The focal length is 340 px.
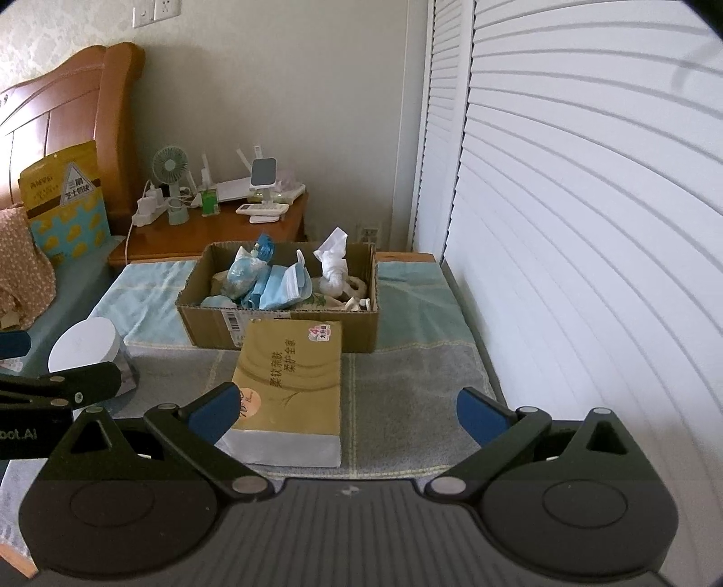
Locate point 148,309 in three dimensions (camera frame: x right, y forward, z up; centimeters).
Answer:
(-30.1, 43.5, 0.4)

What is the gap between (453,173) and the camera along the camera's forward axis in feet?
1.646

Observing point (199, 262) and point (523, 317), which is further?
point (199, 262)

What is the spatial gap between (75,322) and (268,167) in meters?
0.604

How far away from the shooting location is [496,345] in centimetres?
37.3

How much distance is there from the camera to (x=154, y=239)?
2.406ft

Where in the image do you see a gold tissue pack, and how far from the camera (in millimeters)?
[289, 379], 273 millimeters

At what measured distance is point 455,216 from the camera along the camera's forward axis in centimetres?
51.9

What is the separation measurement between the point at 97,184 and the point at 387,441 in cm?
96.7

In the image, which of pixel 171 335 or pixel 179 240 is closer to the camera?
pixel 171 335

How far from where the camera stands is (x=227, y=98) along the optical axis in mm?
802

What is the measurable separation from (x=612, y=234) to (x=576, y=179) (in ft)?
0.204

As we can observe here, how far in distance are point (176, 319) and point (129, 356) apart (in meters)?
0.098

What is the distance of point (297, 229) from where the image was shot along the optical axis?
0.813 meters

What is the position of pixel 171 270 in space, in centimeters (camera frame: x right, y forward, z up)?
(-30.8, 51.3, 7.1)

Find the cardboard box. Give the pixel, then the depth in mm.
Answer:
(280, 325), 325 mm

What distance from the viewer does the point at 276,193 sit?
850 millimetres

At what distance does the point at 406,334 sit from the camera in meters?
0.402

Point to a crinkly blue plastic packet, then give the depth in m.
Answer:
(244, 271), 0.393 m

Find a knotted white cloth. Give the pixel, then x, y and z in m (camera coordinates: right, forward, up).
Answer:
(335,267), at (-0.020, 0.398, 0.054)

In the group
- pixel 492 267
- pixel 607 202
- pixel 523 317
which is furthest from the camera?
pixel 492 267
